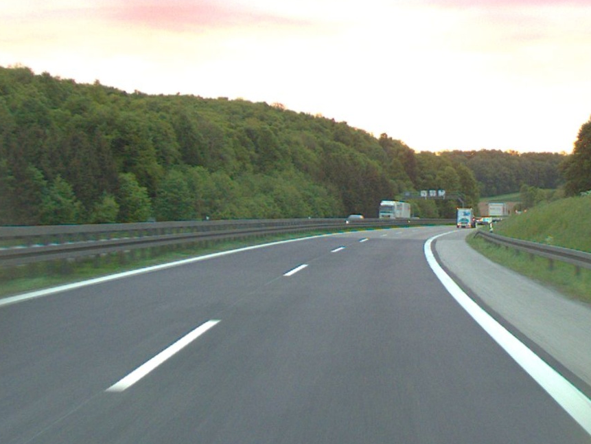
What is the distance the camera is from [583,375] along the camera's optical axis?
10.6m

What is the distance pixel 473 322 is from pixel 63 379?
728 centimetres

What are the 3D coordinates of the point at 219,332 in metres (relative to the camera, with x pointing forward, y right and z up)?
(14.48, -0.97, -1.36)

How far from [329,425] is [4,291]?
13.4m

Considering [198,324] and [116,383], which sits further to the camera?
[198,324]

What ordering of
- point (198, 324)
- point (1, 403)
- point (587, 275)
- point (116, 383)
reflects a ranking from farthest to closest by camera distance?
point (587, 275) > point (198, 324) > point (116, 383) > point (1, 403)

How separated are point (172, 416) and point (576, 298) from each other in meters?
13.4

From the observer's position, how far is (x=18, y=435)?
7.83 meters

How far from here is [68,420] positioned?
27.4 feet

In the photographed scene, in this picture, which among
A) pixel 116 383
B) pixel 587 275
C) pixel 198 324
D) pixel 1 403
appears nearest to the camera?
pixel 1 403

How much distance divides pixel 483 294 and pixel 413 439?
14351 mm

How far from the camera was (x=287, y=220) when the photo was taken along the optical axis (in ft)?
226

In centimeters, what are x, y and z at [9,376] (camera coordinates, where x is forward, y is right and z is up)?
(1056, -264, -136)

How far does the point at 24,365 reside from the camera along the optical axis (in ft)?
36.5

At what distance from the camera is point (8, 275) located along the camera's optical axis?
23407 millimetres

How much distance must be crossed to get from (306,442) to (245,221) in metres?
46.4

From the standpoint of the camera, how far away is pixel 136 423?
321 inches

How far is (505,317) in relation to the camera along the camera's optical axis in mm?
16739

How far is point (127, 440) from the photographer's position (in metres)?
7.59

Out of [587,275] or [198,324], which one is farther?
[587,275]

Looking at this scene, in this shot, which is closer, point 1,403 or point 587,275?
point 1,403

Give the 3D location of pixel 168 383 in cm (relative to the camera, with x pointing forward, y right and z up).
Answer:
(1008, -113, -138)

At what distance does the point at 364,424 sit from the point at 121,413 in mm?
1876
